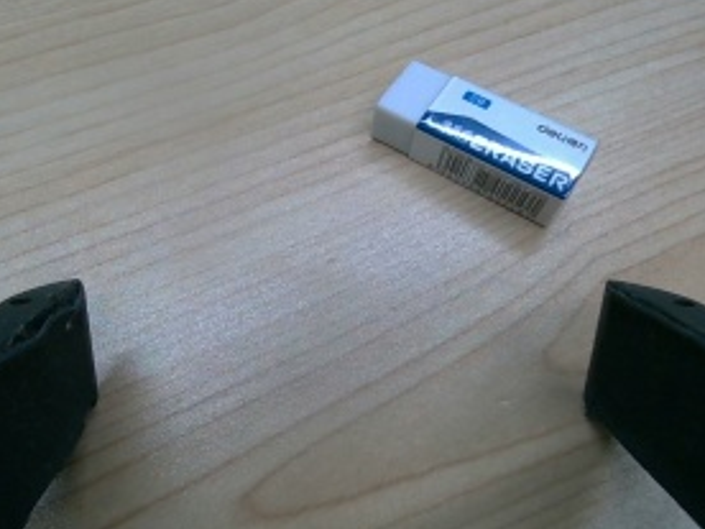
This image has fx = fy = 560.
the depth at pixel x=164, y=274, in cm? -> 10.7 centimetres.
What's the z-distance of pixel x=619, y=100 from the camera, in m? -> 0.141 metres.
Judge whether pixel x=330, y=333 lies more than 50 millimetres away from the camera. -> Yes.
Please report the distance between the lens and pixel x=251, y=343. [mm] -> 102 millimetres.
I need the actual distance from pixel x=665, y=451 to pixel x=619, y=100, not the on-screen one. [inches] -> 3.6 inches.
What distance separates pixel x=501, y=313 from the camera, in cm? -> 11.1 centimetres.
